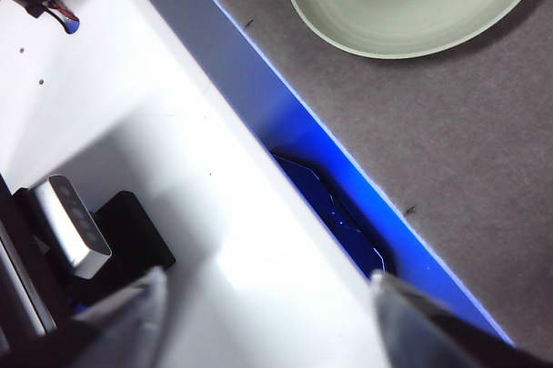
Query: Please say distance from gripper finger tip until the plate located at [372, 22]. Roughly is fine.
Result: 11 inches
